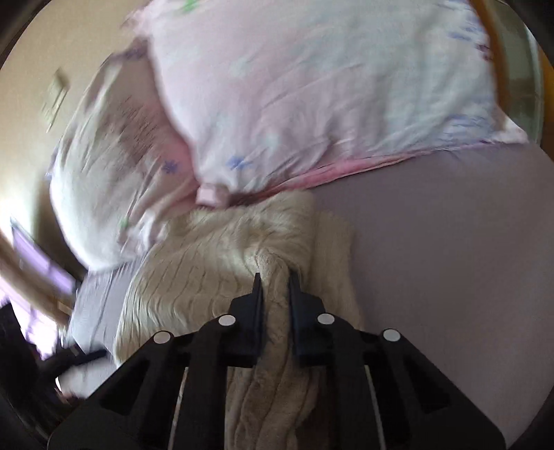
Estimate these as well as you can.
[request] what is distance of the point at column 327, row 59 to the camera
(in centimeters)
[reply] 12.1 cm
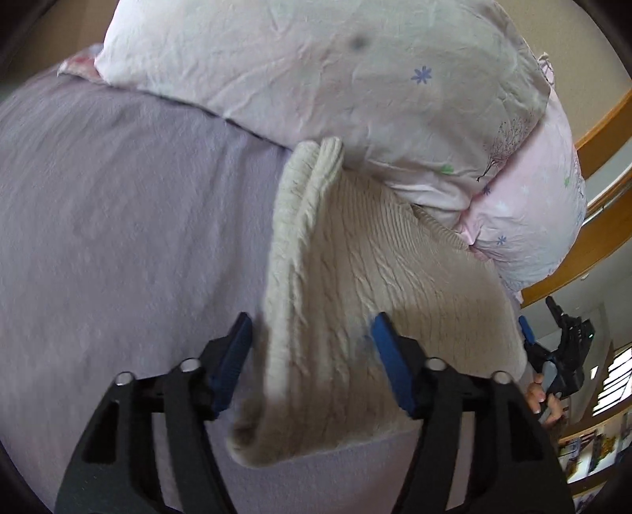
[request] what is distance of the point at column 469, row 202 to the camera
(in centimeters)
[reply] 27.3 cm
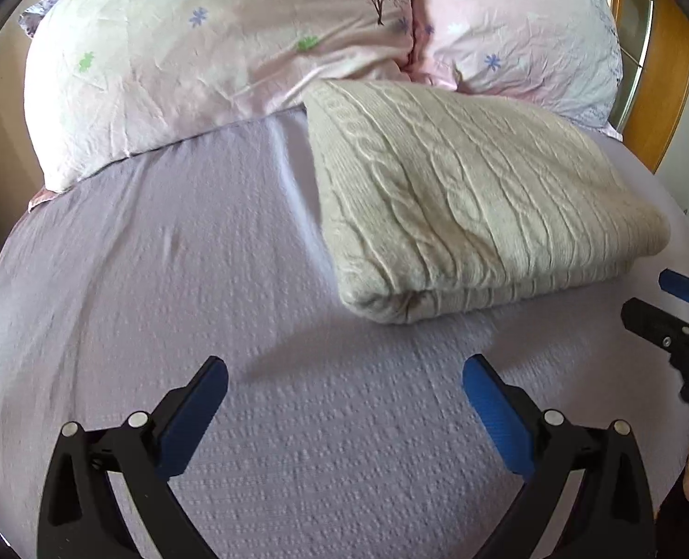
[request] what is distance of the point at column 222, row 459 to the camera
(in centimeters)
[reply] 9.2 cm
